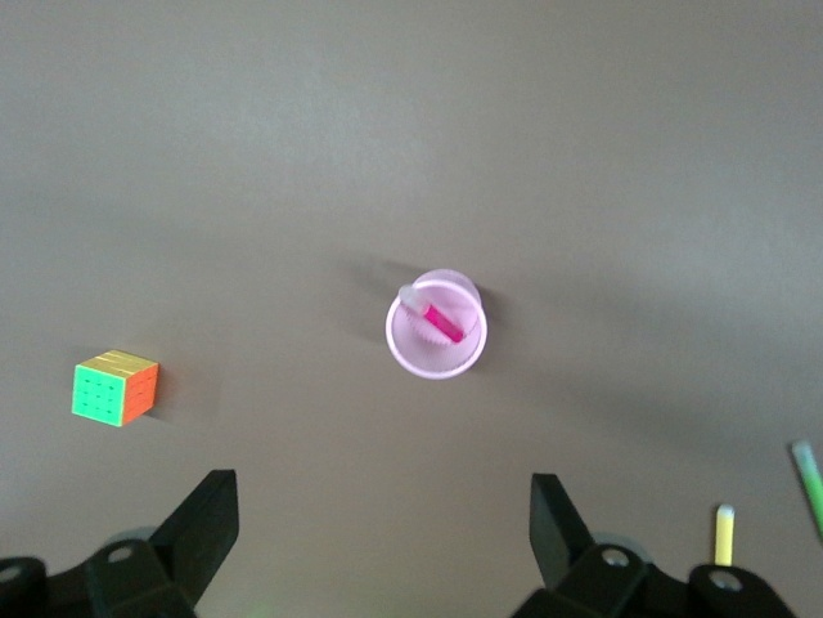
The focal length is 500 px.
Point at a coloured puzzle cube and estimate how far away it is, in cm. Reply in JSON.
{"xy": [116, 385], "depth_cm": 53.8}
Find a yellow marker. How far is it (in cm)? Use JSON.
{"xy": [724, 524], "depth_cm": 54.5}
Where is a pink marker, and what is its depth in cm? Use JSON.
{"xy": [413, 299], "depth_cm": 42.9}
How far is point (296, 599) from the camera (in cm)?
64.2
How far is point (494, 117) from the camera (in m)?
0.491
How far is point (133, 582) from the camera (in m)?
0.095
